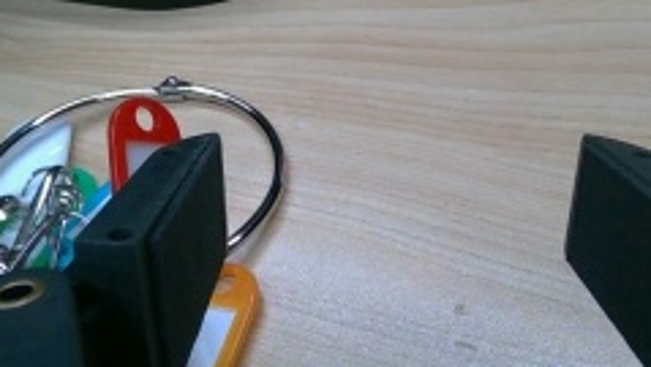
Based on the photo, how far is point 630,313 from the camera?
85mm

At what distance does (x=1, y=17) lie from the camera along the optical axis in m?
0.25

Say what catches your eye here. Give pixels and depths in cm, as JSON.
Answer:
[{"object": "tags", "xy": [47, 197], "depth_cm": 16.1}]

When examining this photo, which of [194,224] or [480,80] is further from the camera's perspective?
[480,80]

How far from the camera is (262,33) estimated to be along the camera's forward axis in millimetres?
223

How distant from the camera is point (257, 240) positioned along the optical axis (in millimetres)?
160

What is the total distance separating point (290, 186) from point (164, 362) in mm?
99

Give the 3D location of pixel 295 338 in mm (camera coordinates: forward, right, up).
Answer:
(140, -7, -36)

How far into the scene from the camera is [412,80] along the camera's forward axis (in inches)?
7.65

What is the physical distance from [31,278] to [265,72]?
0.477 ft

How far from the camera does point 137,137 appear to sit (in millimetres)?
152

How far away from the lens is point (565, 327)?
0.436 ft

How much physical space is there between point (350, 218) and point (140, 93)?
0.296ft

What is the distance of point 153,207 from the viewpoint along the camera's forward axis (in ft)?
0.26

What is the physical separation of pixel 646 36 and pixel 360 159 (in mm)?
110

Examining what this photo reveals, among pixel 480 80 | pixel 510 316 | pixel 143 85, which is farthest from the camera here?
pixel 143 85

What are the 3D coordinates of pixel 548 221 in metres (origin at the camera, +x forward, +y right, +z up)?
(0.152, 0.058, -0.010)

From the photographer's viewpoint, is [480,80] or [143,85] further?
[143,85]
